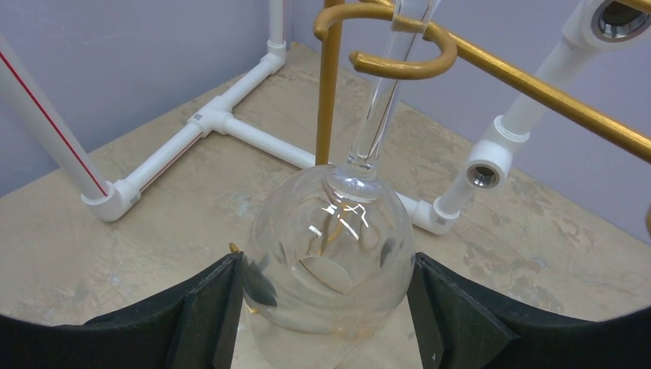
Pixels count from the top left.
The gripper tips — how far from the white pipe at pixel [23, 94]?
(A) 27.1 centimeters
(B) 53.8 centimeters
A
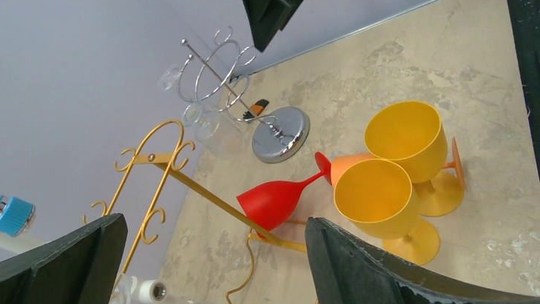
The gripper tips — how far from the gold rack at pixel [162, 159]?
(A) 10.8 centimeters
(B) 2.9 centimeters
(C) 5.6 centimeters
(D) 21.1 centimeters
D
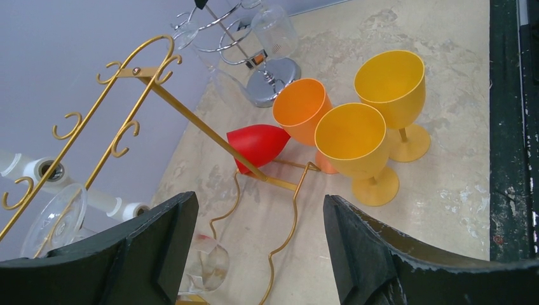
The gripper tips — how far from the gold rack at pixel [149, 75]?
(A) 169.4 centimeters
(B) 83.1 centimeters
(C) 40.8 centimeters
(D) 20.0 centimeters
D
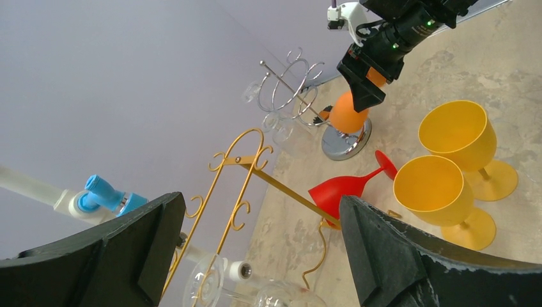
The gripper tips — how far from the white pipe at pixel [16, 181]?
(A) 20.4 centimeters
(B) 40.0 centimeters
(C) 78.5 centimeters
B
